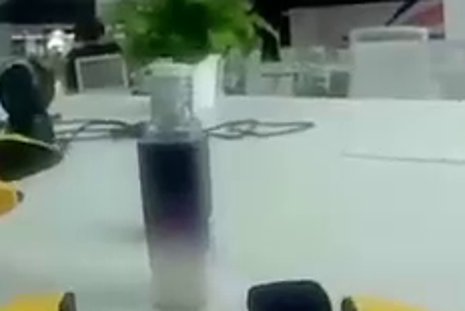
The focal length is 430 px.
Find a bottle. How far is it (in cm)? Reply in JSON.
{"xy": [175, 183], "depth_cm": 18.2}
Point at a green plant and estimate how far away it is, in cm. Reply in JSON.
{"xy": [185, 23], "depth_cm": 89.9}
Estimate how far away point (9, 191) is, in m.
0.159
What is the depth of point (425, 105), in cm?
88.3
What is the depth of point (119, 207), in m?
0.354
